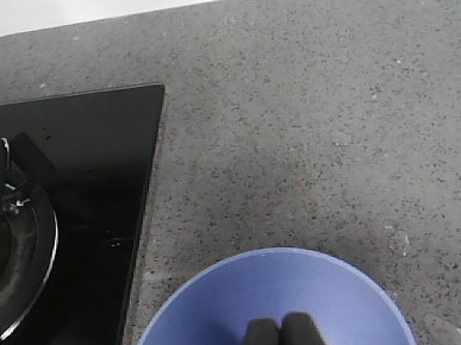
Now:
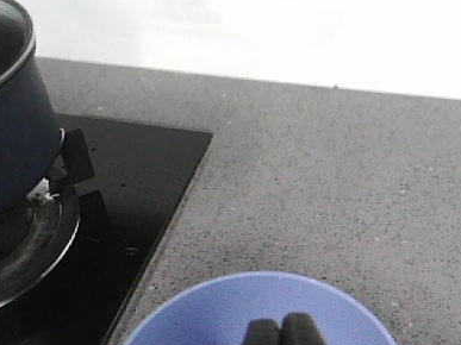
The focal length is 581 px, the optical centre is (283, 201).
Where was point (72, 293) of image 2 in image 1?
[73, 299]
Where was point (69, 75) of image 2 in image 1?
[0, 55]
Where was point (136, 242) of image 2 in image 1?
[119, 228]
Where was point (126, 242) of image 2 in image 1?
[110, 231]
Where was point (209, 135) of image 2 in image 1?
[160, 87]
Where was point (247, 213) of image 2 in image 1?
[221, 166]
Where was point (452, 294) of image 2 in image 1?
[444, 201]
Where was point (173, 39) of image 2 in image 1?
out of view
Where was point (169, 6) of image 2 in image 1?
out of view
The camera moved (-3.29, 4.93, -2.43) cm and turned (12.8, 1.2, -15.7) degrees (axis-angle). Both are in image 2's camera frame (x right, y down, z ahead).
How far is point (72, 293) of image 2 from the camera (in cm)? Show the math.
Same point in image 1: (73, 299)
Lens distortion: small
With the camera's turn undone = (73, 299) rotated by (-12.8, -1.2, 15.7) degrees = (9, 372)
Parallax in y = 372 − 293 = 79 px
Pixels from centre = 372 − 201 = 171 px
Depth = (focal length × move down − pixels from centre × move ahead) / parallax = (581 × 4.93 − 171 × (-2.43)) / 79 = (2864.33 − (-415.53)) / 79 = 3279.86 / 79 = 41.5 cm
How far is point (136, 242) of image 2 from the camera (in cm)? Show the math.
Same point in image 1: (119, 228)
Lens distortion: small
With the camera's turn undone = (119, 228) rotated by (-12.8, -1.2, 15.7) degrees = (82, 311)
Parallax in y = 311 − 242 = 69 px
Pixels from centre = 311 − 201 = 110 px
Depth = (focal length × move down − pixels from centre × move ahead) / parallax = (581 × 4.93 − 110 × (-2.43)) / 69 = (2864.33 − (-267.3)) / 69 = 3131.63 / 69 = 45.4 cm
